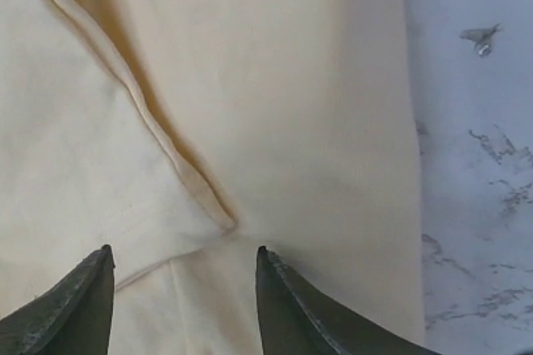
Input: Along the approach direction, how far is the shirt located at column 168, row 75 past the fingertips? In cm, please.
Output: roughly 4.7 cm
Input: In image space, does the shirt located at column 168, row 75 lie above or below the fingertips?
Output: above
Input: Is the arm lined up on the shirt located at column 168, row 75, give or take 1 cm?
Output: no
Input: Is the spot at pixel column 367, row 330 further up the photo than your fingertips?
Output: no
